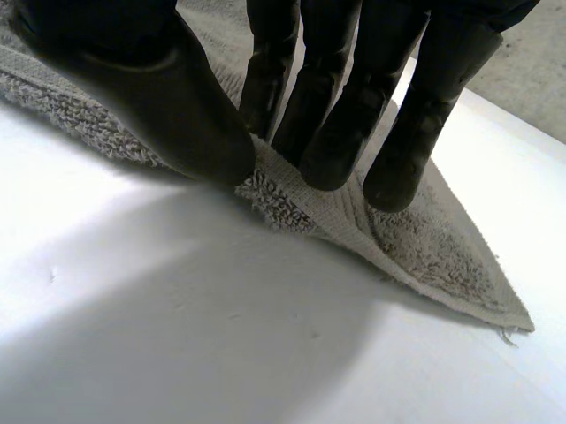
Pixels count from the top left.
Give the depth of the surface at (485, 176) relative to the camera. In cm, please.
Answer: I'd say 34.9 cm.
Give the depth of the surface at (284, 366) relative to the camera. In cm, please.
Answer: I'd say 15.0 cm.
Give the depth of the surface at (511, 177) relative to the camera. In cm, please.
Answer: I'd say 36.8 cm.
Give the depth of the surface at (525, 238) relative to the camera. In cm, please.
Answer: I'd say 29.1 cm.
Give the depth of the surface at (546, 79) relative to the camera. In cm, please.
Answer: I'd say 50.9 cm.
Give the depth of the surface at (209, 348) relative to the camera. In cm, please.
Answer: I'd say 14.6 cm.
